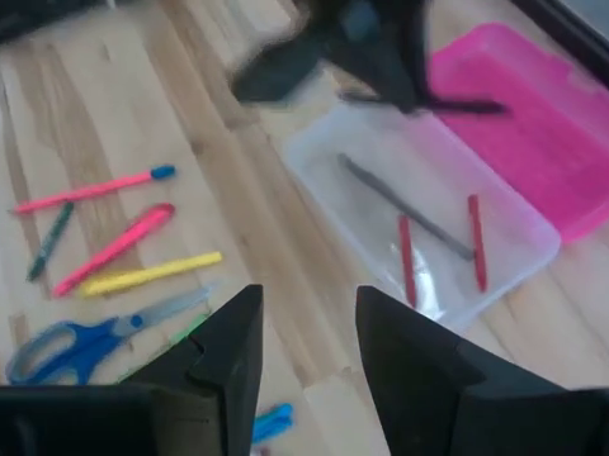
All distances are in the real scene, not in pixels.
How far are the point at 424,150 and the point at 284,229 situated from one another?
0.514ft

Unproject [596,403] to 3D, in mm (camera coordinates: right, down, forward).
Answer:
(26, 16, 39)

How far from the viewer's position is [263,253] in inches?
14.99

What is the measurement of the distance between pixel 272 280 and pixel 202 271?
6.6 cm

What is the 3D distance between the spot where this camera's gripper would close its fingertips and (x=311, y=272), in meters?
0.263

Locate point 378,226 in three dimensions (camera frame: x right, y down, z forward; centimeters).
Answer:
(6.7, -0.2, 38.5)

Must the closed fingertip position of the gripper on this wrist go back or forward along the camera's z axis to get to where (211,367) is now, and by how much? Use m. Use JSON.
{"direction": "back", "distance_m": 0.047}

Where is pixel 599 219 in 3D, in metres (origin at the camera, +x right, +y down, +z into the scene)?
(0.239, -0.007, 0.355)

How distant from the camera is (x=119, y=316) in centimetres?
36.2

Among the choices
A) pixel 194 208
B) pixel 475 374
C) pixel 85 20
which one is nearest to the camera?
pixel 475 374

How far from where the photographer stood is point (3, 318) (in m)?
0.364

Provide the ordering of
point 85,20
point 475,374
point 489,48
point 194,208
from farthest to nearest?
point 85,20 > point 489,48 > point 194,208 > point 475,374

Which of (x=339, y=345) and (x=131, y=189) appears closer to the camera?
(x=339, y=345)

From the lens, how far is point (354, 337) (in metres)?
0.348

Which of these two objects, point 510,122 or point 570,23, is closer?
point 510,122

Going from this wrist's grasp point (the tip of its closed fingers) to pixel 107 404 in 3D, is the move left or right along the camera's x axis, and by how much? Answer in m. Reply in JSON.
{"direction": "left", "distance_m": 0.019}

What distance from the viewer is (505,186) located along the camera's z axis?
0.353 metres

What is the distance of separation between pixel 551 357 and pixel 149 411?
1.235ft

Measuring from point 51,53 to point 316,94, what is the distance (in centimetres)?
34.7

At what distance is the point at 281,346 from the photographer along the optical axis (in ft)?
1.138

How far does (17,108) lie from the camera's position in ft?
1.533

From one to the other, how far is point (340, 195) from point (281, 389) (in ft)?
0.600

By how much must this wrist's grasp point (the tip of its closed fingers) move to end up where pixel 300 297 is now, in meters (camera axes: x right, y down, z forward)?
(-0.006, 0.041, 0.254)

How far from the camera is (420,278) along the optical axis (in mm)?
364

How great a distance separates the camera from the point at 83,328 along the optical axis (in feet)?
1.148

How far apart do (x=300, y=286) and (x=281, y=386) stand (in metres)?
0.085
